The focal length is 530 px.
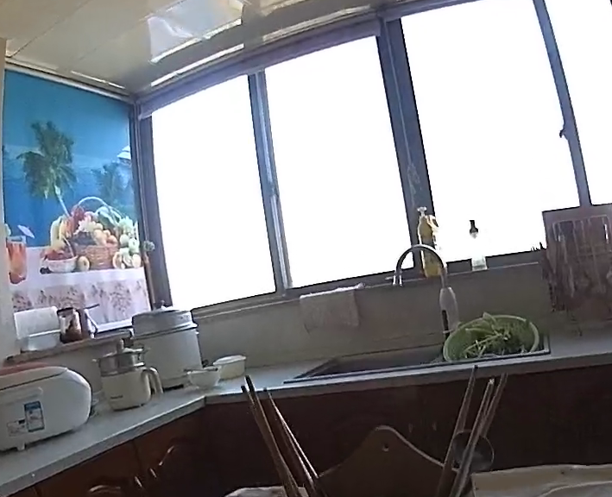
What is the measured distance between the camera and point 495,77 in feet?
6.717

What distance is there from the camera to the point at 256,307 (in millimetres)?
2235

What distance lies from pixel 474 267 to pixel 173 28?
1.633 metres

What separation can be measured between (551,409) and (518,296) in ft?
1.976

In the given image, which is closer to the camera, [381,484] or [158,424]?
[381,484]

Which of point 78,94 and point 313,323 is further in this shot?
point 78,94

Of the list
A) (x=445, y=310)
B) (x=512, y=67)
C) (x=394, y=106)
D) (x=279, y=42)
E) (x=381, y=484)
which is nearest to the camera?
(x=381, y=484)

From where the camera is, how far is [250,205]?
8.131 feet

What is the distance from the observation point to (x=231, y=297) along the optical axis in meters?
2.501

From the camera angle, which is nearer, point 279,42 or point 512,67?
point 512,67

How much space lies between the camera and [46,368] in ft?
4.353

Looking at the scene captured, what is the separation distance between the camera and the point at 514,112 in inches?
79.16

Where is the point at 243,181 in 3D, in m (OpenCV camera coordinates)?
(-0.295, -0.320, 2.498)

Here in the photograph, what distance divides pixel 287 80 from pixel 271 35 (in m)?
0.250

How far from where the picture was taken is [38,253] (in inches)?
77.71

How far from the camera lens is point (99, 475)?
119.6 cm

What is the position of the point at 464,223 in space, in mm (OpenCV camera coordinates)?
(619, -109, 2041)

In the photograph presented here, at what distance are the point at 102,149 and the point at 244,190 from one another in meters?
0.744

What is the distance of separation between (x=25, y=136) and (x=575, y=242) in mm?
2136

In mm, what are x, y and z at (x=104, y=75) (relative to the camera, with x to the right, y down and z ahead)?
(-1020, -908, 2464)

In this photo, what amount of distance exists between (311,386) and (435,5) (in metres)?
1.696

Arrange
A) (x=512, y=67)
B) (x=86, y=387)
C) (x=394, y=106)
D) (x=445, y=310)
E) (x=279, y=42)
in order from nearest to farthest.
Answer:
(x=86, y=387)
(x=445, y=310)
(x=512, y=67)
(x=394, y=106)
(x=279, y=42)

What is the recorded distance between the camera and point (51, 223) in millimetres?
2067
